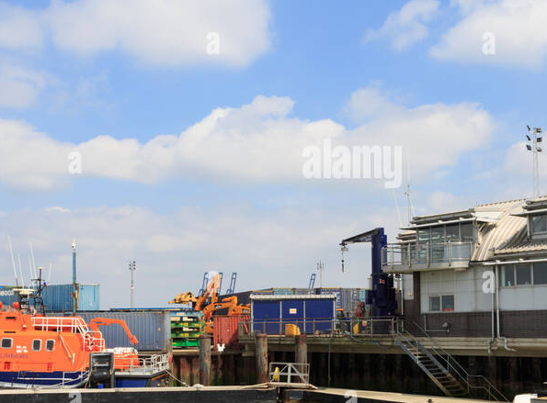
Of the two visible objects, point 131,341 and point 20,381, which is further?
point 131,341

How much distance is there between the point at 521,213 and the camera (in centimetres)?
3991

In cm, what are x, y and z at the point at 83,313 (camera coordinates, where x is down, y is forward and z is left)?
(846, 5747, 1413)

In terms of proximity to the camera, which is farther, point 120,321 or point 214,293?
point 214,293

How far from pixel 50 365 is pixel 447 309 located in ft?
73.1

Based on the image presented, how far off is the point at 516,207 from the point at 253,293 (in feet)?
86.4

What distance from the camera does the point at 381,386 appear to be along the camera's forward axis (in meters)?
43.3

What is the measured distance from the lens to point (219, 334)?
193 ft

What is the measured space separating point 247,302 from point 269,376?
24365mm

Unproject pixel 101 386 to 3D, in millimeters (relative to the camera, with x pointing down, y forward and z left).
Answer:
(10187, 41955, 9344)

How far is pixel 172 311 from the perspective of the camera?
2286 inches

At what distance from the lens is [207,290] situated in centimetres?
7525

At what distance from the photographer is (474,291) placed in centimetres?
4016

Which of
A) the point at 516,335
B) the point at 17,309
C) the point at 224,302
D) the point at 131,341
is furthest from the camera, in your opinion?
the point at 224,302

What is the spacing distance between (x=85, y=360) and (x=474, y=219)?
77.0 ft

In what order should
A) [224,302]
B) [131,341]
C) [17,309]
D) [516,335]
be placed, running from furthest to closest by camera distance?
[224,302] → [131,341] → [17,309] → [516,335]

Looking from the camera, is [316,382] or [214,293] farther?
[214,293]

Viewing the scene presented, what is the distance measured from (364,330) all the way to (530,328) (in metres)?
16.4

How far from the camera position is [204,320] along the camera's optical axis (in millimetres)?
63565

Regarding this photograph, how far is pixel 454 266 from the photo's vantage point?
4072 centimetres

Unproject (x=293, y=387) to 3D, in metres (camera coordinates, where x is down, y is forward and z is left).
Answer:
(10.49, 41.64, -1.19)

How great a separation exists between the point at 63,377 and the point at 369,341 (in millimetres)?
17295

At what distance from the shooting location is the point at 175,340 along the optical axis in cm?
6064
